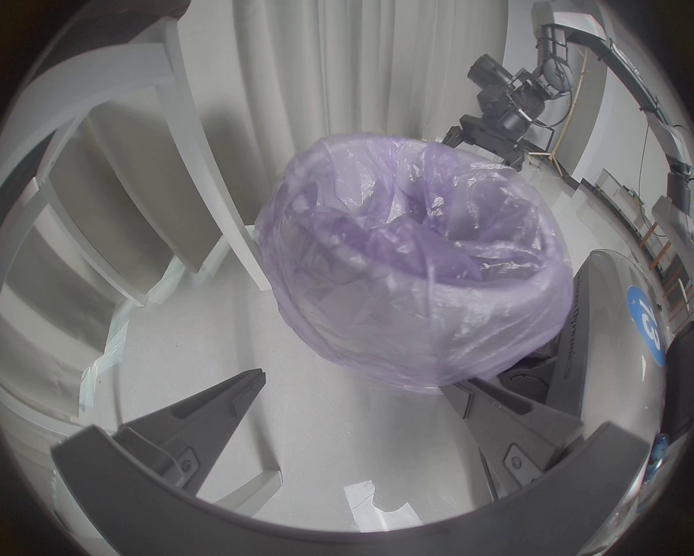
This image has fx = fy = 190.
Checking: how far is the spot at pixel (197, 208) from my camera right now in inches? -> 13.6 inches.
I want to know how far the spot at pixel (200, 220) is from the camera. Report lengths in inches. -> 14.4 inches.
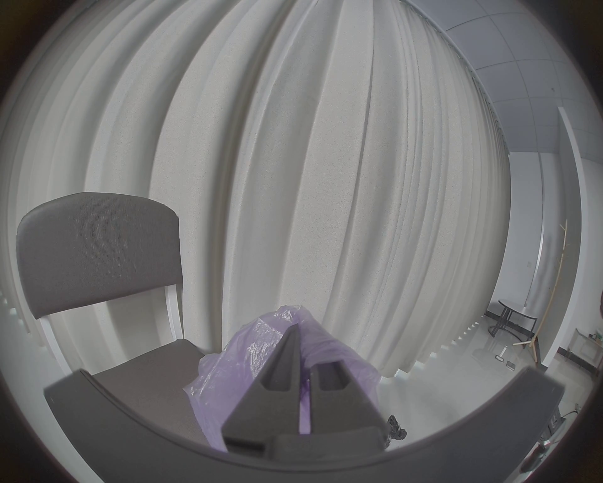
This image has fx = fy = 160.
Checking: how far is the spot at pixel (336, 233) from my camera right now in inches? -> 15.3 inches.
I want to know how far the spot at pixel (308, 119) is from the camera. Report lengths in inches. -> 14.5 inches.
